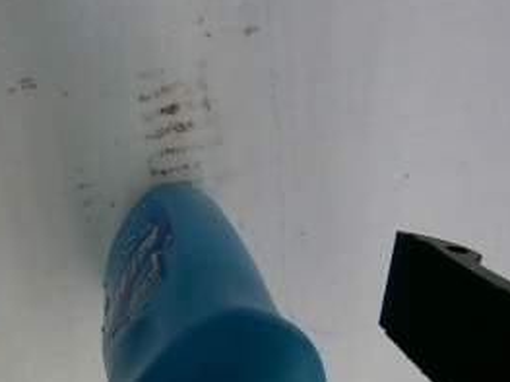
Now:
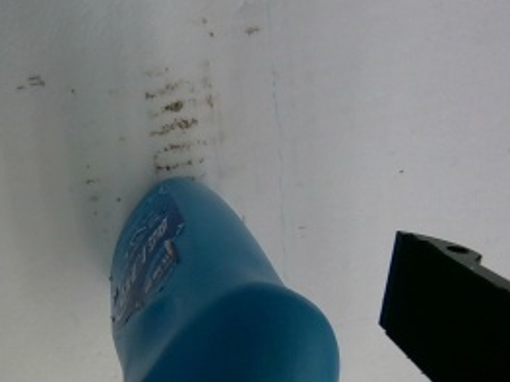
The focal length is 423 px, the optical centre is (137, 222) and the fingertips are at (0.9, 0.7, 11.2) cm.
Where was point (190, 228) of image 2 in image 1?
[178, 240]
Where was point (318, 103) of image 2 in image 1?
[320, 106]
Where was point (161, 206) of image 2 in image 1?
[153, 214]
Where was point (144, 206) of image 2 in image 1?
[137, 212]
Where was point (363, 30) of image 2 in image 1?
[367, 29]
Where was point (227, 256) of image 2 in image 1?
[213, 275]
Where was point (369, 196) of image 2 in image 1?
[372, 201]
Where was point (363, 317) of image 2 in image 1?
[364, 324]
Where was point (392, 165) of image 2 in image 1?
[397, 170]
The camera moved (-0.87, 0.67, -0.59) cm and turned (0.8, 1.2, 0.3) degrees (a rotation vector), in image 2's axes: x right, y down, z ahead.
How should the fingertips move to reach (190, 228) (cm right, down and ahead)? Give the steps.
Match in image 1: (178, 240)
Lens distortion: small
With the camera's turn undone = (178, 240) rotated by (-0.8, -1.2, -0.3) degrees = (169, 246)
Disparity in x = 169 − 190 = -21 px
Pixels from centre = 169 − 137 = 32 px
Depth = (focal length × move right − pixels from centre × move ahead) ÷ disparity = (423 × (-0.87) − 32 × (-0.59)) ÷ (-21) = (-368.01 − (-18.88)) ÷ (-21) = -349.13 ÷ (-21) = 16.6 cm
Right of the camera = (x − centre x) × depth ÷ focal length = (190 − 137) × 16.6 ÷ 423 = 2.1 cm
Down from the camera = (y − centre y) × depth ÷ focal length = (228 − 222) × 16.6 ÷ 423 = 0.2 cm
From the fingertips = (right, down, depth) − fingertips = (2.1, 0.2, 16.6) − (0.9, 0.7, 11.2) = (1.2, -0.5, 5.4) cm
Would closing now pinch that exact spot? no
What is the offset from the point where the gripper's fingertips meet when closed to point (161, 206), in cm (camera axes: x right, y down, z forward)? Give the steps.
Match in image 1: (153, 214)
Lens distortion: small
With the camera's turn undone = (153, 214) rotated by (-0.8, -1.2, -0.3) degrees = (144, 220)
Disparity in x = 144 − 161 = -17 px
Pixels from centre = 144 − 137 = 7 px
Depth = (focal length × move right − pixels from centre × move ahead) ÷ disparity = (423 × (-0.87) − 7 × (-0.59)) ÷ (-17) = (-368.01 − (-4.13)) ÷ (-17) = -363.88 ÷ (-17) = 21.4 cm
Right of the camera = (x − centre x) × depth ÷ focal length = (161 − 137) × 21.4 ÷ 423 = 1.2 cm
Down from the camera = (y − centre y) × depth ÷ focal length = (206 − 222) × 21.4 ÷ 423 = -0.8 cm
From the fingertips = (right, down, depth) − fingertips = (1.2, -0.8, 21.4) − (0.9, 0.7, 11.2) = (0.3, -1.5, 10.2) cm
Would closing now pinch that exact spot? no
